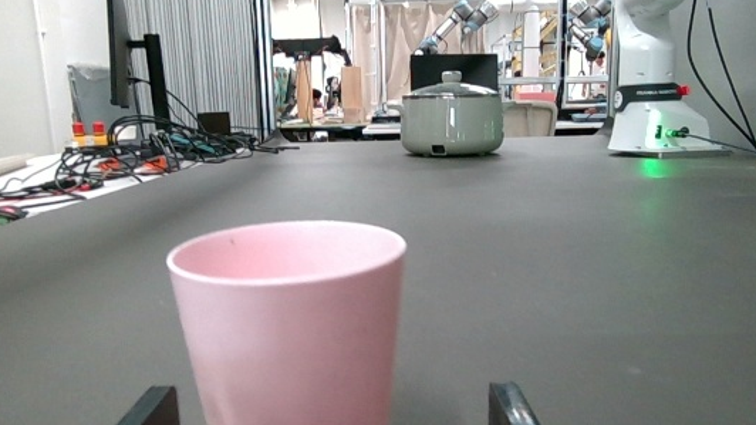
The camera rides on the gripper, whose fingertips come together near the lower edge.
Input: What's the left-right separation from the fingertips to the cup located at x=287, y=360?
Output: 1.3 cm left.
